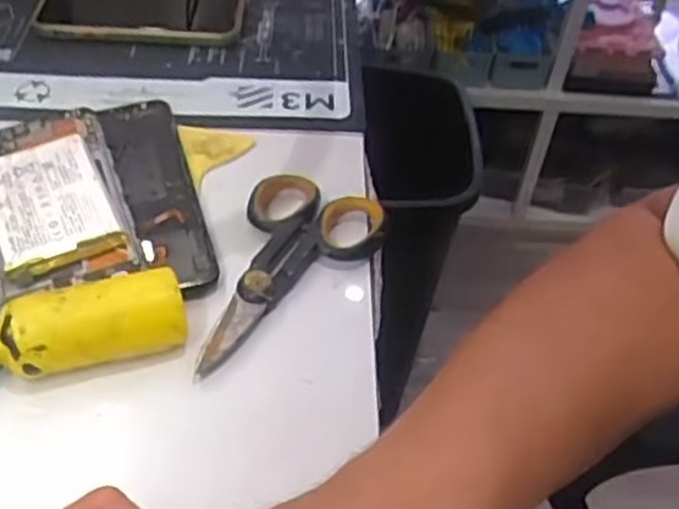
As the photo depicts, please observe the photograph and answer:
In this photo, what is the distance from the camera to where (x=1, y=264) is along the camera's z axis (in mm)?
379

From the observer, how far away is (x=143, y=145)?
0.47 metres

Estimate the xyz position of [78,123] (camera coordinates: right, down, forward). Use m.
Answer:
(-0.155, -0.077, 0.459)

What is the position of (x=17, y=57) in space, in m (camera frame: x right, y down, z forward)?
(-0.221, -0.135, 0.530)

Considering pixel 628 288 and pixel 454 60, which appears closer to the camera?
pixel 628 288

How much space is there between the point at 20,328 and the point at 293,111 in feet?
0.81

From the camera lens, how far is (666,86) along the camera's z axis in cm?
149.2

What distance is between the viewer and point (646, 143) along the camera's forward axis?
63.54 inches

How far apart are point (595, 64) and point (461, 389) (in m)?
1.27

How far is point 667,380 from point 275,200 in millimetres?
215

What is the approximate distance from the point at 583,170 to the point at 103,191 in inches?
50.74

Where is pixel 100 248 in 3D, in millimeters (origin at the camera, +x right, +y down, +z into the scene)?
(-121, -3, 391)

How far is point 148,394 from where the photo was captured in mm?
348

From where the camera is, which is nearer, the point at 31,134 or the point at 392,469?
the point at 392,469

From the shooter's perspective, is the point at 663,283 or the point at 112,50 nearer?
the point at 663,283

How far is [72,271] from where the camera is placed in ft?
1.25

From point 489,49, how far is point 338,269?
3.610 ft

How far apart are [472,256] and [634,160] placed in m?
0.38

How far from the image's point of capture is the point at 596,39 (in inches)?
57.86

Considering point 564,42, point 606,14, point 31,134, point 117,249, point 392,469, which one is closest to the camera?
point 392,469

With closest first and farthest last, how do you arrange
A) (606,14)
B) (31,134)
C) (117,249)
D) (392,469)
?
(392,469)
(117,249)
(31,134)
(606,14)

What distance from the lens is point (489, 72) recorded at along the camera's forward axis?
4.644ft

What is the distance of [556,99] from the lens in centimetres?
146.3
